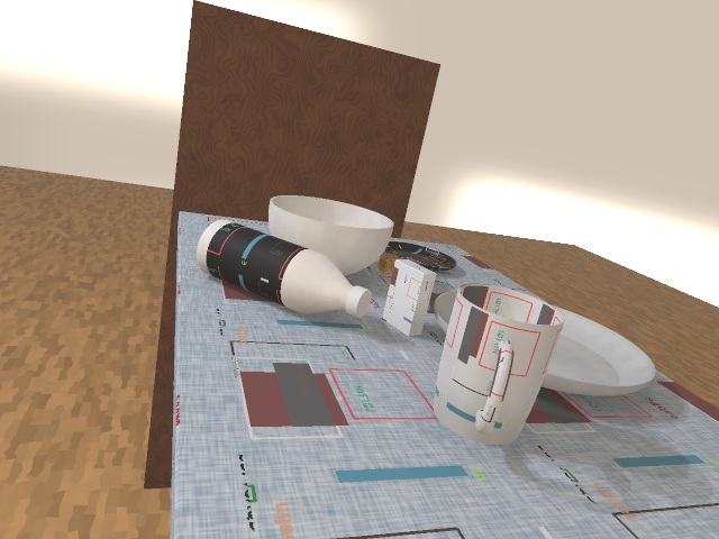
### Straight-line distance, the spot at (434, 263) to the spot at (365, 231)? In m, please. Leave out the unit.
0.262

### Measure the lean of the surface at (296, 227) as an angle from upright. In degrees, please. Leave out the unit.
4

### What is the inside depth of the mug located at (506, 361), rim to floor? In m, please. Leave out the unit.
0.093

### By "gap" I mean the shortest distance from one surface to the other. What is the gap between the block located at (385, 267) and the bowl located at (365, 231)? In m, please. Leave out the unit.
0.027

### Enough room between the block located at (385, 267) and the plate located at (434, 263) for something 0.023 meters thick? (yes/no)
no

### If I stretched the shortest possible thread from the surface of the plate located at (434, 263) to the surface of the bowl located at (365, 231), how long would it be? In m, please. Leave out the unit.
0.064

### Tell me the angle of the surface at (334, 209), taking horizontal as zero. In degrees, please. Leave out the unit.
87

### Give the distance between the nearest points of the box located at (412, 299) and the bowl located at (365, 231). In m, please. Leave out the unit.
0.079

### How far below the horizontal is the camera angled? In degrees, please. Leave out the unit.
16

